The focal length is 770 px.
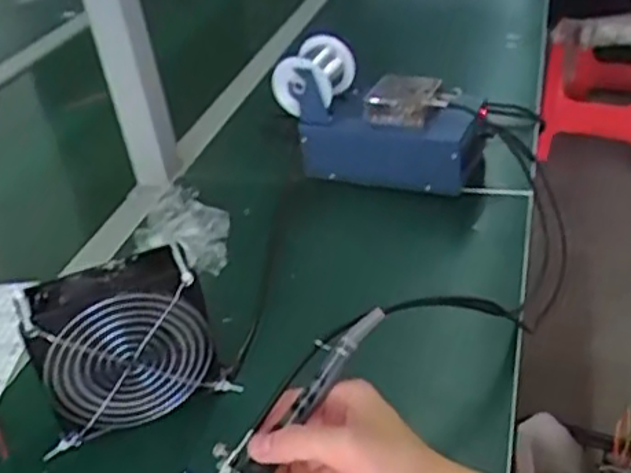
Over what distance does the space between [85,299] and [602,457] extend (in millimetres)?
1070

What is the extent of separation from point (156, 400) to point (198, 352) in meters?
0.05

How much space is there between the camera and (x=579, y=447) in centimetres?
128.3

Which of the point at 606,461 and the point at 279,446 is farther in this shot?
the point at 606,461

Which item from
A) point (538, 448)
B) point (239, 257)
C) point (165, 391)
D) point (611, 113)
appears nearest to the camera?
point (165, 391)

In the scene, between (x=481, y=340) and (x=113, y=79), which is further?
(x=113, y=79)

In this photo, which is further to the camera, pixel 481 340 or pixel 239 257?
pixel 239 257

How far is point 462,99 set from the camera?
78.5 centimetres

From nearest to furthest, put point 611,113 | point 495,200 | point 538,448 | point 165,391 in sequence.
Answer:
point 165,391, point 495,200, point 538,448, point 611,113

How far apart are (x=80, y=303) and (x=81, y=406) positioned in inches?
3.25

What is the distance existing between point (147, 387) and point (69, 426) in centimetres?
6.2

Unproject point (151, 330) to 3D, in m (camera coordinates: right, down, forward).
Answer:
(-0.113, 0.065, 0.539)

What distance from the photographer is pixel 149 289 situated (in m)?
0.53

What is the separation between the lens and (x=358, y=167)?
81.4cm

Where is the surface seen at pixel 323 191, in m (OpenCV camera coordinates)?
(0.009, -0.049, 0.846)

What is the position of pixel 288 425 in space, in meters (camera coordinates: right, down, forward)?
(-0.016, 0.112, 0.457)

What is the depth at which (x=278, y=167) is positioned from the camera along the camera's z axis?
858mm

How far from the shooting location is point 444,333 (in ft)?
1.87

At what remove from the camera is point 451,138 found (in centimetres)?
75.4

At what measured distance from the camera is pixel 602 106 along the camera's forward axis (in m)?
2.31

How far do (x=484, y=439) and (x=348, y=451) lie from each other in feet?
0.92

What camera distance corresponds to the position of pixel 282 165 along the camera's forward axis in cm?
85.2

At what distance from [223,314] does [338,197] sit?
22.9 cm
